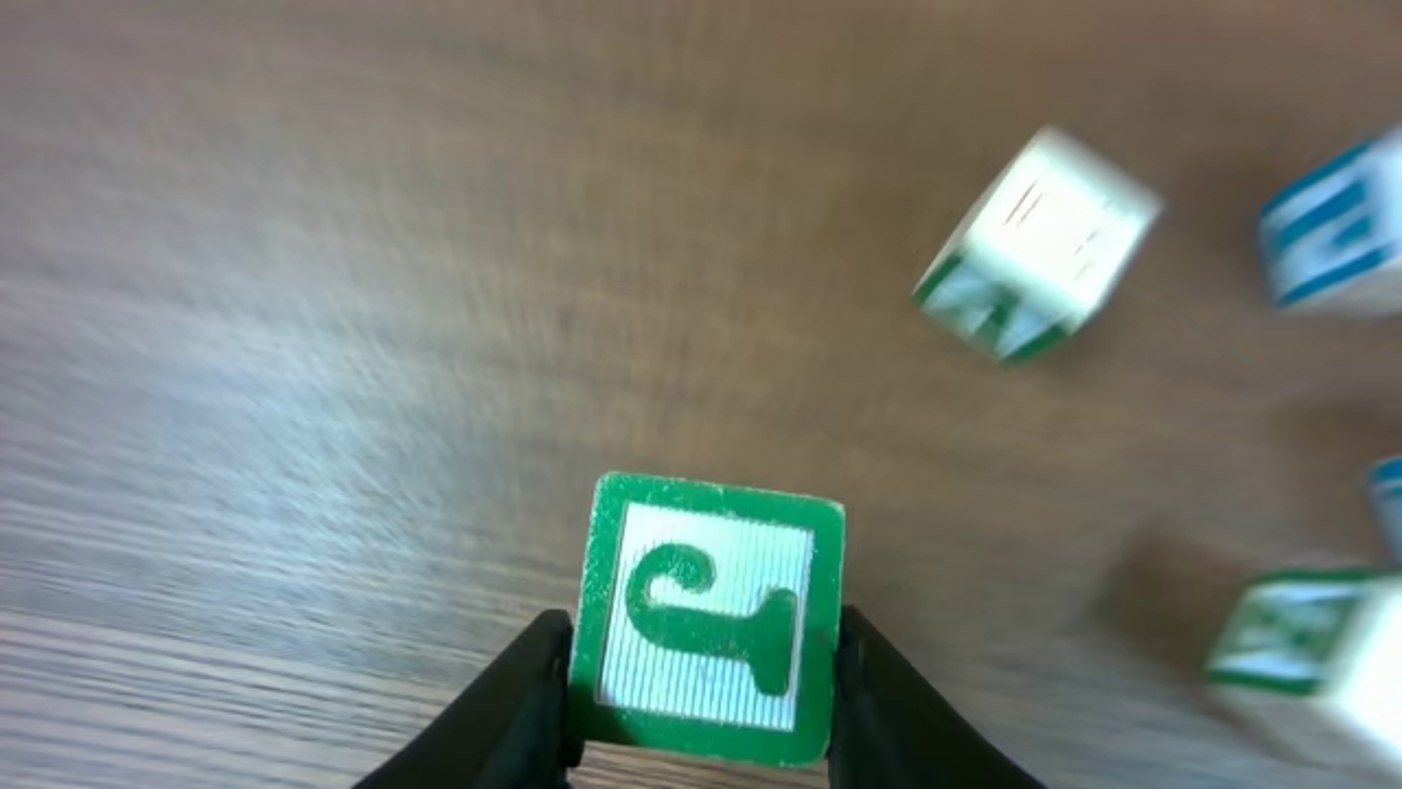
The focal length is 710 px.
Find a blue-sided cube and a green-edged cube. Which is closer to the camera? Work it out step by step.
Blue-sided cube: at (1330, 220), depth ≈ 16.6 cm
Green-edged cube: at (713, 557), depth ≈ 9.0 cm
Comparison: 9.0 < 16.6
Closer to the camera: green-edged cube
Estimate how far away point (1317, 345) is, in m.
0.178
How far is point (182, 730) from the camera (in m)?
0.139
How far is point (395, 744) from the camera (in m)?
0.141
